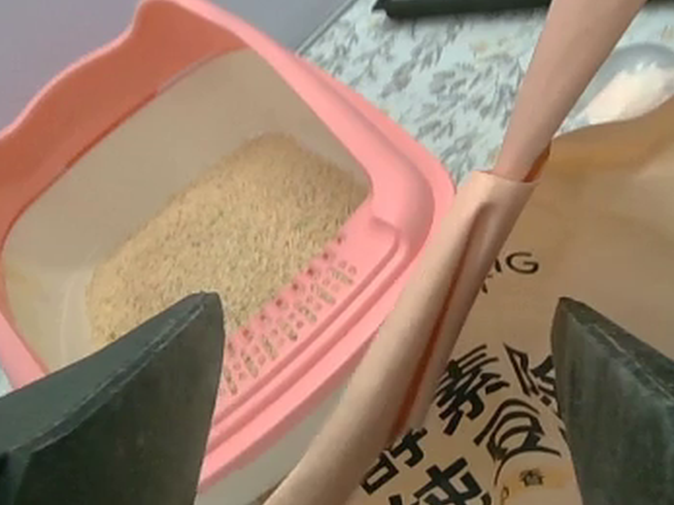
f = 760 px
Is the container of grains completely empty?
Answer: No, there is a pile of tan grains inside it.
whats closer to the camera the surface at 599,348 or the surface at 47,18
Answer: the surface at 599,348
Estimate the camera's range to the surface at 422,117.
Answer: It's roughly 59.5 cm from the lens.
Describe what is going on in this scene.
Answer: A pink and white plastic tub holding tan granules sits on the left, with a peach-coloured bag printed with dark characters on the right. Two dark gripper fingers reach in from the lower edges, and part of the bag rises between them. A pale surface with a grey leafy pattern shows behind.
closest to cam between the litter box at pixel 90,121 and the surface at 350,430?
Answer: The surface at 350,430 is nearer the lens.
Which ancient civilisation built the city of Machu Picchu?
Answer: The Inca
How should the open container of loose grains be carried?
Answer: Keep it level, using both sides.
